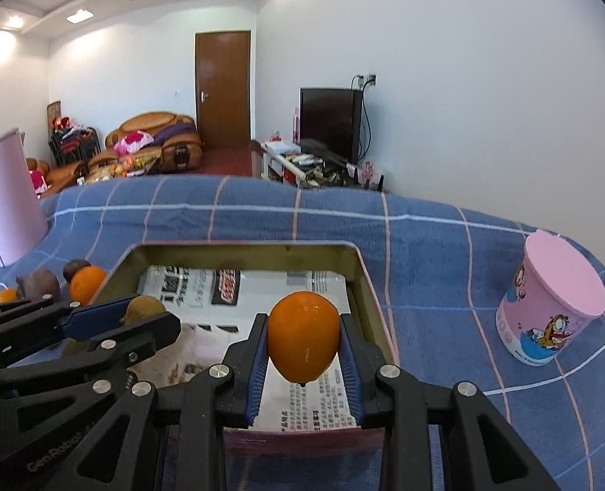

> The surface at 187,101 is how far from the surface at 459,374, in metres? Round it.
Approx. 4.4 meters
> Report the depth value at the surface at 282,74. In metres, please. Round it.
Approx. 2.5 meters
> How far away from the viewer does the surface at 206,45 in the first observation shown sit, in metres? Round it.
Approx. 3.0 meters
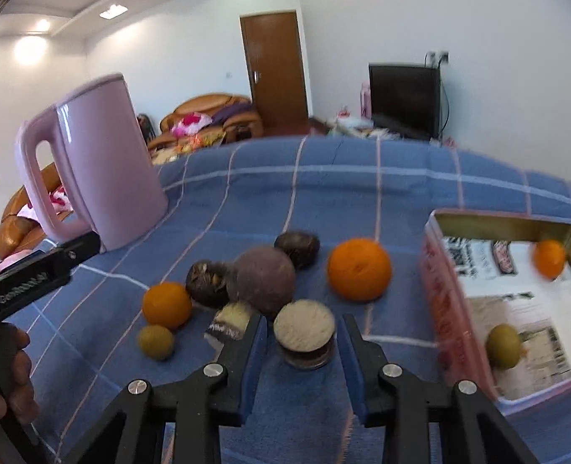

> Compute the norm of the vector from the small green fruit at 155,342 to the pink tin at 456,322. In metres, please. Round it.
Approx. 0.2 meters
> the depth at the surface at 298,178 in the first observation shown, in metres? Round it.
Approx. 1.6 meters
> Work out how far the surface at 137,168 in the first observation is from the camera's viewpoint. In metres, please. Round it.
Approx. 1.7 meters
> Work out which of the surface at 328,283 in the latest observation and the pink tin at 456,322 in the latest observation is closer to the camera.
The pink tin at 456,322 in the latest observation
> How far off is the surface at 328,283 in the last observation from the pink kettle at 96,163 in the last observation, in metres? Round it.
Approx. 0.3 meters
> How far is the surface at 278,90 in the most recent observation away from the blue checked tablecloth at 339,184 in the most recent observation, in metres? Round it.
Approx. 4.1 meters
